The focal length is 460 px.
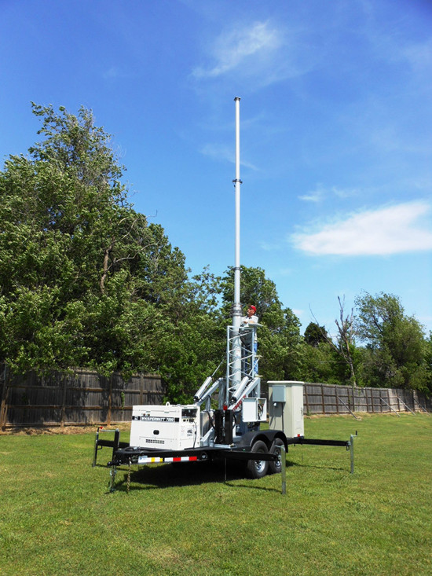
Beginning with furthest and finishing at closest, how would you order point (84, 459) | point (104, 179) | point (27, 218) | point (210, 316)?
point (210, 316) > point (104, 179) > point (27, 218) > point (84, 459)

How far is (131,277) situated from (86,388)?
988cm

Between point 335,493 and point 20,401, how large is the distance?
13806 mm

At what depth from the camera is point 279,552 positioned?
5.64 meters

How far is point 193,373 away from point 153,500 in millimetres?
14892

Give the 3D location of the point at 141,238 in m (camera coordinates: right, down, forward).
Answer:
(-5.23, -3.49, 32.78)

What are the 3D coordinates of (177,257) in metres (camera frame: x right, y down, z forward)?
(-2.99, -2.36, 35.75)

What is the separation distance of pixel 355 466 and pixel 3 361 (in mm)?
13817

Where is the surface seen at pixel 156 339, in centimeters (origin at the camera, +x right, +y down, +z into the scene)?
(-310, 271, 2428)

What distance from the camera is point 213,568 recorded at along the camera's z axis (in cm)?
516

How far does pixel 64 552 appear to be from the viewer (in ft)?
18.2

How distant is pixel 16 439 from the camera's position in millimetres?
16078

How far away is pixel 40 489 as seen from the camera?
8.71m

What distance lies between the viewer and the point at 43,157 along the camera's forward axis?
27.3m

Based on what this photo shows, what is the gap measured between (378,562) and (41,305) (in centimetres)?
1491

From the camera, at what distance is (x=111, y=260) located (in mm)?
29266

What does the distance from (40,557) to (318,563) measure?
3.21 m

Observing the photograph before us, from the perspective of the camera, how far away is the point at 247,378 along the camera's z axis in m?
11.1

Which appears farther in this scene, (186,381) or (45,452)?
(186,381)

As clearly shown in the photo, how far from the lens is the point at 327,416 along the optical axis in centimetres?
3284

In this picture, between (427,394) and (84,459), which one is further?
(427,394)

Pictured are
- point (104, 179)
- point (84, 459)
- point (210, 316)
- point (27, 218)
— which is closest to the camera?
point (84, 459)

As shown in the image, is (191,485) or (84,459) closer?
(191,485)
